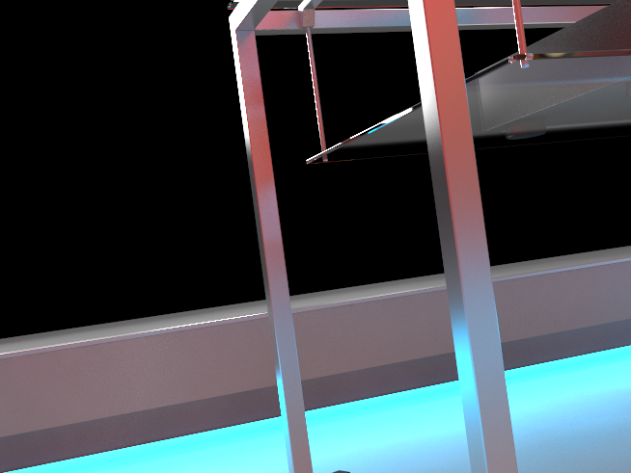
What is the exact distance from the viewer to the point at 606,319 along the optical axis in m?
2.06

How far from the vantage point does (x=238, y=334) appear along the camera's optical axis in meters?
1.78

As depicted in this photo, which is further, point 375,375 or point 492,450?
point 375,375

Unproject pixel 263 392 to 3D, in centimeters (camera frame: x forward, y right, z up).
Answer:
(199, -12, -36)

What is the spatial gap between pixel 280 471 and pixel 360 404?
1.86ft

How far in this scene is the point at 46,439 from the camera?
6.06 feet

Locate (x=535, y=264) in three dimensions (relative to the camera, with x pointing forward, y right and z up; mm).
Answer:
(2508, 657, -83)

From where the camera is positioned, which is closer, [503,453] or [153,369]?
[503,453]

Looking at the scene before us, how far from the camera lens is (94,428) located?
6.16 ft

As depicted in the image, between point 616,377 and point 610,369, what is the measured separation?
11cm

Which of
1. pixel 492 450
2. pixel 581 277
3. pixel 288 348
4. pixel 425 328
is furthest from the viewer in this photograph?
pixel 581 277

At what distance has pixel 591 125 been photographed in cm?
110

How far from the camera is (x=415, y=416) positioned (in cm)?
176

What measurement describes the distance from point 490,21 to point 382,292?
970 mm

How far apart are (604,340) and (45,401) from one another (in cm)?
144

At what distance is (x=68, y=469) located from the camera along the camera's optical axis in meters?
1.74

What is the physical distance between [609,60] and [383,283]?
6.51ft

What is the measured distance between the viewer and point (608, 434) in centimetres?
137

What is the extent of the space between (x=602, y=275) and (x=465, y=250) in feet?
5.24

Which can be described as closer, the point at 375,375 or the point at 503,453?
the point at 503,453

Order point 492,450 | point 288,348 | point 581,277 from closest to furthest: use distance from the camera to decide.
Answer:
1. point 492,450
2. point 288,348
3. point 581,277

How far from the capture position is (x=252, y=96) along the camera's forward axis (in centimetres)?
110

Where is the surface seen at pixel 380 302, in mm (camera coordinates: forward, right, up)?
(1883, 144, -145)
